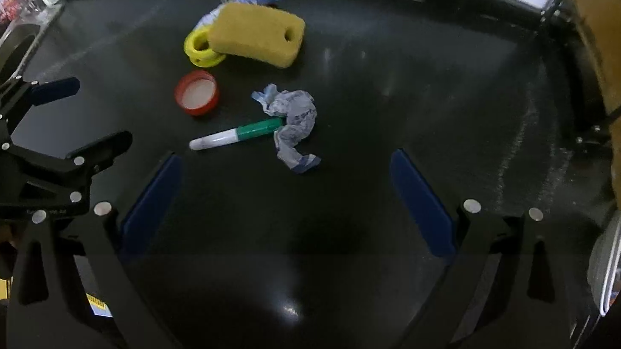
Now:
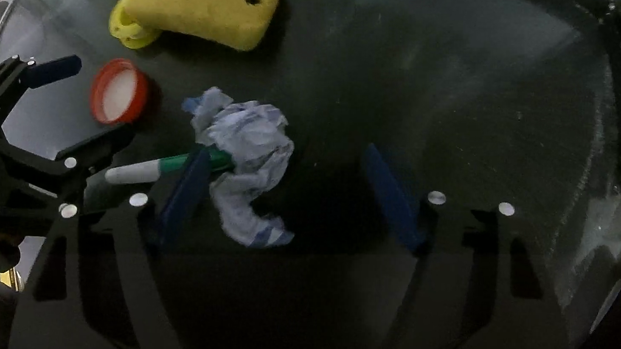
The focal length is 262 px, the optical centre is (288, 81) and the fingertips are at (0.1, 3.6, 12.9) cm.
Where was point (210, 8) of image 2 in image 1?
[266, 42]
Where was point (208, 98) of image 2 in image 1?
[269, 89]
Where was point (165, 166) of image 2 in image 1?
[240, 132]
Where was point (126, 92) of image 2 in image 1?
[205, 92]
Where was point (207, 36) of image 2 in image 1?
[261, 59]
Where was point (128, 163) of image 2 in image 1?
[210, 133]
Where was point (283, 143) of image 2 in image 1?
[313, 108]
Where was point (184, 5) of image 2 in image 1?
[250, 39]
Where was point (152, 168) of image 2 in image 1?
[231, 134]
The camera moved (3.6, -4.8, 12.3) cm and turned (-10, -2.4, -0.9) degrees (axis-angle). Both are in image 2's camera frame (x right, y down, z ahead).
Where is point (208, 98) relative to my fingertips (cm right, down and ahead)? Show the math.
In image 1: (269, 89)
Lens distortion: small
With the camera's turn undone = (269, 89) rotated by (10, 2.4, 0.9) degrees = (280, 43)
Disparity in x = 280 − 208 = 72 px
Pixels from centre = 280 − 288 = -8 px
Depth = (focal length × move right − pixels from centre × move ahead) / disparity = (262 × 3.6 − (-8) × 12.3) / 72 = (943.2 − (-98.4)) / 72 = 1041.6 / 72 = 14.5 cm
Right of the camera ≈ -4.6 cm
Down from the camera ≈ 1.0 cm
Offset = (right, down, depth) − fingertips = (-4.6, 1.0, 14.5) − (0.1, 3.6, 12.9) = (-4.7, -2.6, 1.6) cm
If I closed now, would that point be between the fingertips? no
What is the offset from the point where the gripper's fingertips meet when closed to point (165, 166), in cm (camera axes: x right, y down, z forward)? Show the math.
In image 1: (240, 132)
Lens distortion: too large to triangulate
Depth by eye ≈ 13.9 cm
Right of the camera ≈ -7.4 cm
Down from the camera ≈ 5.1 cm
Offset = (right, down, depth) − fingertips = (-7.4, 5.1, 13.9) − (0.1, 3.6, 12.9) = (-7.5, 1.5, 1.0) cm
If I closed now, would that point be between the fingertips? no
